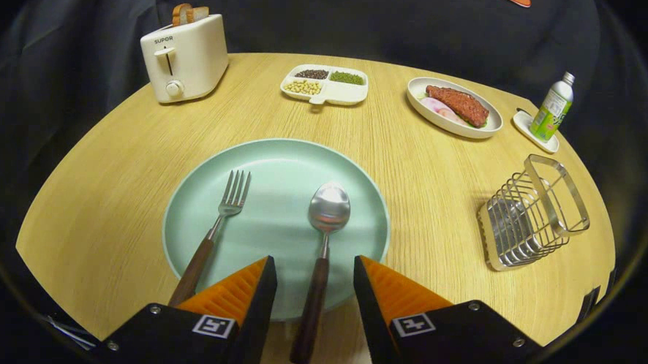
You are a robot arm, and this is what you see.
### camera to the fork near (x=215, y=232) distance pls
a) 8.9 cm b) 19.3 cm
b) 19.3 cm

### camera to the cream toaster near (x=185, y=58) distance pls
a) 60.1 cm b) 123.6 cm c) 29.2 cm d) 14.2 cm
c) 29.2 cm

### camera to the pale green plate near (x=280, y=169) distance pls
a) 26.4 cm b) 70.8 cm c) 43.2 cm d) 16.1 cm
a) 26.4 cm

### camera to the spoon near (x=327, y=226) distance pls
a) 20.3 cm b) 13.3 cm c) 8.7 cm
a) 20.3 cm

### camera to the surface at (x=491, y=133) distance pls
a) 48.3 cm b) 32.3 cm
b) 32.3 cm

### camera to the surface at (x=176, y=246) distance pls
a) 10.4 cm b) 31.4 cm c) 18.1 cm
c) 18.1 cm

